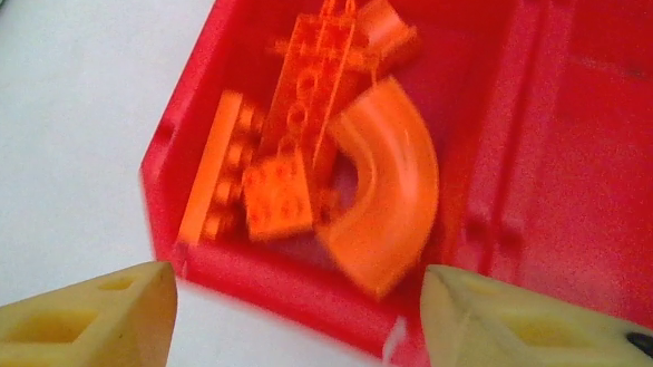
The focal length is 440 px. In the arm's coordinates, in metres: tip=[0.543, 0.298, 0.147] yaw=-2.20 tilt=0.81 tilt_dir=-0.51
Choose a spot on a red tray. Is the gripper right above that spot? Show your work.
Red tray: at (213, 79)
Spot straight below the gripper: (325, 284)
Error right in the image ≈ -0.042 m
Error up in the image ≈ 0.076 m
Image right, in the arm's axes = (cos(yaw), sin(yaw)) = (cos(-2.20), sin(-2.20)) = (-0.589, -0.808)
Image up, in the arm's axes = (-sin(yaw), cos(yaw)) = (0.808, -0.589)
Move = error right * image right + error up * image up = -0.042 * (-0.589, -0.808) + 0.076 * (0.808, -0.589) = (0.086, -0.011) m
Target = tip + move = (0.543, 0.298) + (0.086, -0.011) = (0.629, 0.287) m
Distance to move = sqrt(0.086^2 + (-0.011)^2) = 0.087 m
Lined up (within 0.02 m)? 0.087 >= 0.02, so no
